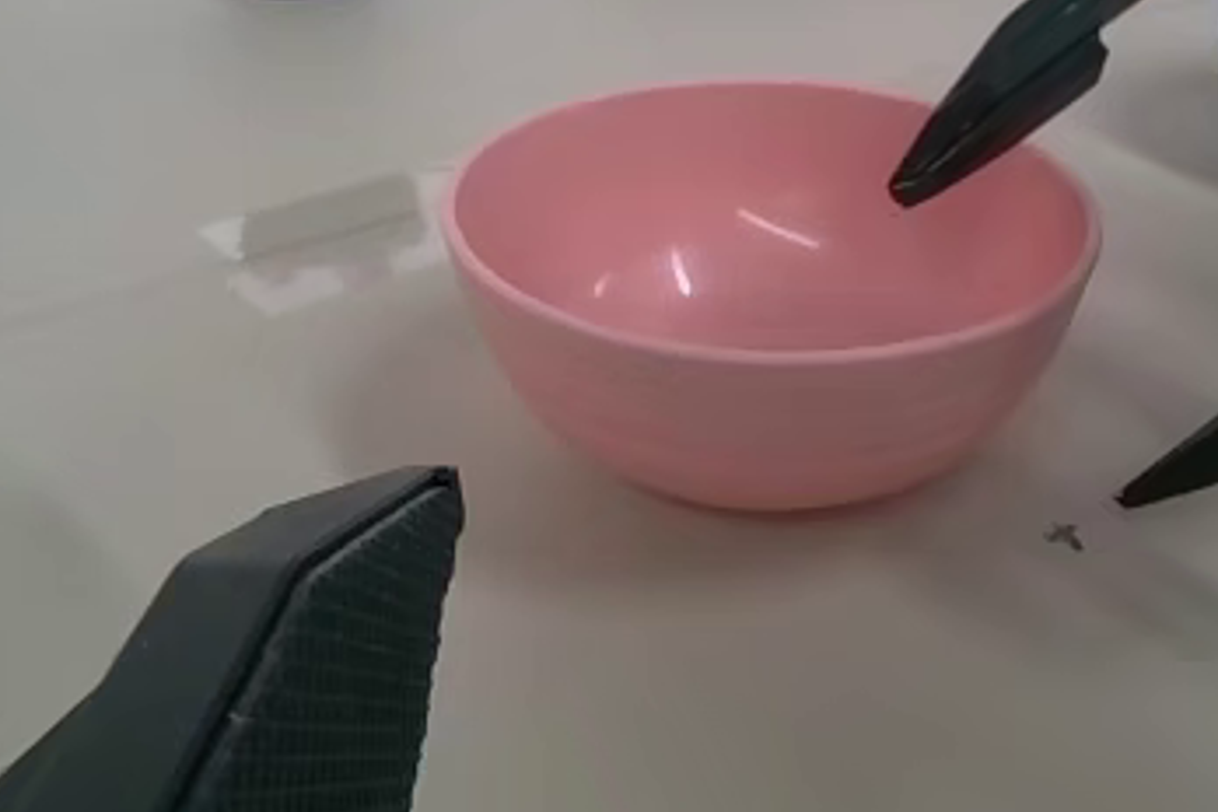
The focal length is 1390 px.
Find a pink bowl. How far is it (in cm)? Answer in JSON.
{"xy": [701, 285], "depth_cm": 33.7}
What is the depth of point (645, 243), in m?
0.336
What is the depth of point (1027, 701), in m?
0.243
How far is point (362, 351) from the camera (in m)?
0.342
